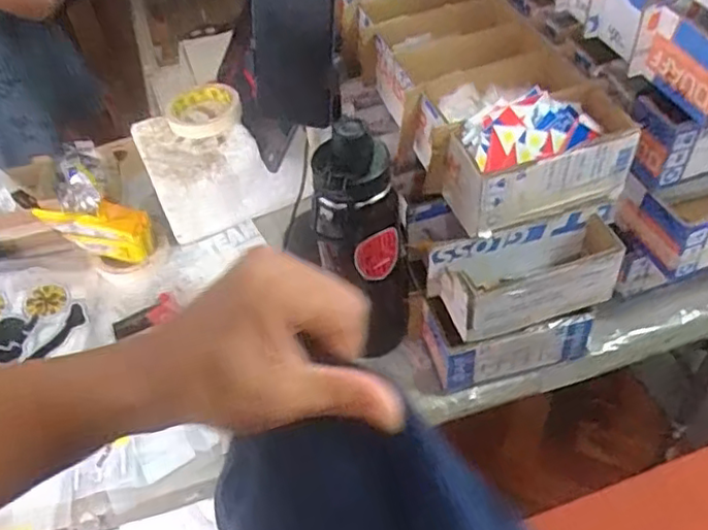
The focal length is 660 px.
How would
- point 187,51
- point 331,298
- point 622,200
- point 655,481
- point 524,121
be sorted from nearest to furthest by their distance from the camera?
point 331,298, point 655,481, point 524,121, point 622,200, point 187,51

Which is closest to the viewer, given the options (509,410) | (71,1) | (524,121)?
(524,121)

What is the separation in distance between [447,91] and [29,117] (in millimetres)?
1294

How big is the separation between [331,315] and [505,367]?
429mm

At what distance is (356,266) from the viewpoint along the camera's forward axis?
2.002 feet

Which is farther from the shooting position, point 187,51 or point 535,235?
point 187,51

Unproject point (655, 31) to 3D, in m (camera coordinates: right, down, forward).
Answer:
(0.263, -0.204, 0.579)

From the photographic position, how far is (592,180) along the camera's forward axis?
0.60 m

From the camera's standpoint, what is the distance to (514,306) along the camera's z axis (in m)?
0.60

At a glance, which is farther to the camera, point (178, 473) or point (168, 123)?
point (168, 123)

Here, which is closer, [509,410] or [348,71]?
[348,71]

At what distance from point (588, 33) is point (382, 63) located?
0.21 meters

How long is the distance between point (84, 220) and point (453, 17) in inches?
19.88

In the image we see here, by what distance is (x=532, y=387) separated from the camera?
2.340 ft

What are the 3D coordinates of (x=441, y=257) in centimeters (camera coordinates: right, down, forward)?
(8.2, -0.7, 62.3)

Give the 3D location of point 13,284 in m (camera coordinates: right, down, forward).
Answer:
(-0.432, 0.024, 0.842)

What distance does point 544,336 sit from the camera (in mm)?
655

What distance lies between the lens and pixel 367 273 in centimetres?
61.8

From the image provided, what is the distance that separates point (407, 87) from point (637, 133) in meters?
0.23

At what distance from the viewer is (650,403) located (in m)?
1.57

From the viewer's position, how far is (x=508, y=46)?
0.74 meters

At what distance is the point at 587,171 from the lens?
1.940ft

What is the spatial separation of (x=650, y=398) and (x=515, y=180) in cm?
121.7
